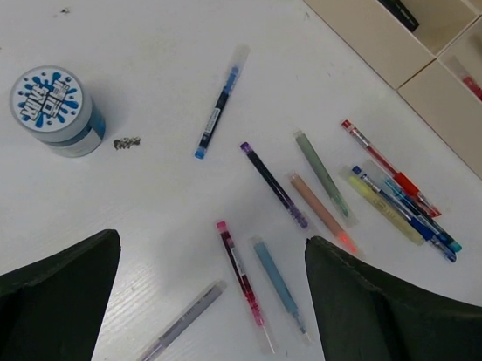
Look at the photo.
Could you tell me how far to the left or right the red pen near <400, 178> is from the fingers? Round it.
20 cm to the right
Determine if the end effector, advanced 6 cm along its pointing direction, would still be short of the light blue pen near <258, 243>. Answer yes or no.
Yes
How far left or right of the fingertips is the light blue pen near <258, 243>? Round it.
4 cm to the right
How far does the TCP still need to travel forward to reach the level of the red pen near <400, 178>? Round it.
Roughly 18 cm
